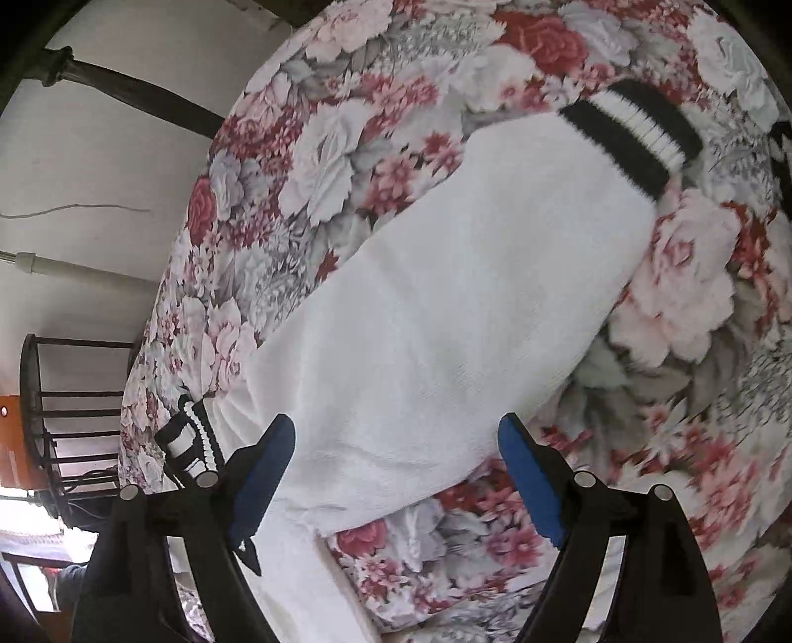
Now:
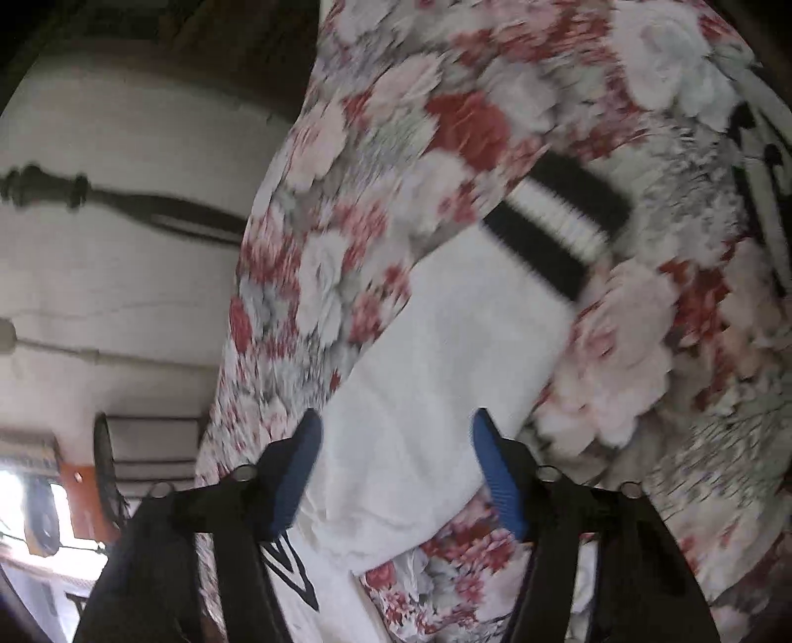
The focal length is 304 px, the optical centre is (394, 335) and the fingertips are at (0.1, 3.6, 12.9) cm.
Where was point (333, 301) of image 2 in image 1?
[342, 170]
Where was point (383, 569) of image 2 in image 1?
[368, 528]
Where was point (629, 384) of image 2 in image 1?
[701, 299]
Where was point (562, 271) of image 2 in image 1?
[646, 173]
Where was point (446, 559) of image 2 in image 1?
[474, 511]
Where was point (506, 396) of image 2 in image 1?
[578, 291]
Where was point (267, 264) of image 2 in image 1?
[253, 138]
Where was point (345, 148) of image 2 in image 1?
[388, 30]
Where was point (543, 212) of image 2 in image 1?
[630, 117]
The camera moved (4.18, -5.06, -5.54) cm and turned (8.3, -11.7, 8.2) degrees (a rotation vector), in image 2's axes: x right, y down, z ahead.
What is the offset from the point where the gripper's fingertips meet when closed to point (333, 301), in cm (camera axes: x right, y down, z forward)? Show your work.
Same point in image 1: (342, 170)
Lens distortion: too large to triangulate
Depth by eye ≈ 25.6 cm
Right of the camera = (x - centre x) · depth / focal length = (333 - 394) · 25.6 / 304 = -5.1 cm
Down from the camera = (y - centre y) · depth / focal length = (301 - 335) · 25.6 / 304 = -2.9 cm
Offset = (right, down, depth) - fingertips = (-5.1, -2.9, 25.6) - (0.1, 3.6, 12.9) = (-5.2, -6.5, 12.7) cm
Would closing now pinch that exact spot? no
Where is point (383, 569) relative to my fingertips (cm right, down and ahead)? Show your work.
Same point in image 1: (368, 528)
Lens distortion: noticeable, but triangulation still works here
Without the rotation = (368, 528) rotated by (-8.3, 11.7, -8.2) degrees = (466, 597)
Disparity in x = 466 - 383 = 83 px
Pixels from centre = 466 - 394 = 72 px
Depth = (focal length · move right - pixels from centre · move ahead) / disparity = (304 · 4.18 - 72 · (-5.54)) / 83 = (1270.72 - (-398.88)) / 83 = 1669.6 / 83 = 20.1 cm
Right of the camera ≈ -0.9 cm
Down from the camera ≈ 19.7 cm
Offset = (right, down, depth) - fingertips = (-0.9, 19.7, 20.1) - (0.1, 3.6, 12.9) = (-1.0, 16.1, 7.2) cm
Would closing now pinch that exact spot? no
